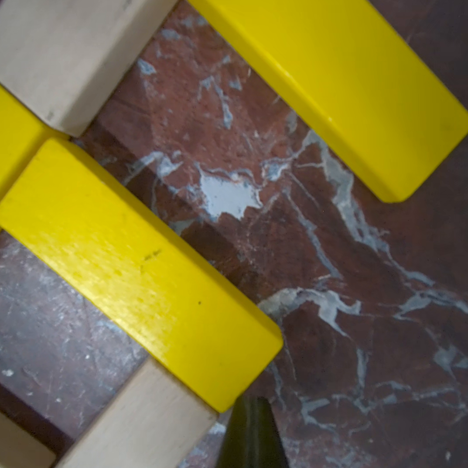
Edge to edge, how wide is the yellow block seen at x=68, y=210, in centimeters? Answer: Best guess: 3.1 cm.
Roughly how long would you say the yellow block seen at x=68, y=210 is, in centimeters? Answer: 9.0 cm end to end.
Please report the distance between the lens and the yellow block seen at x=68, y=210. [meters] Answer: The camera is 0.087 m from the yellow block seen at x=68, y=210.
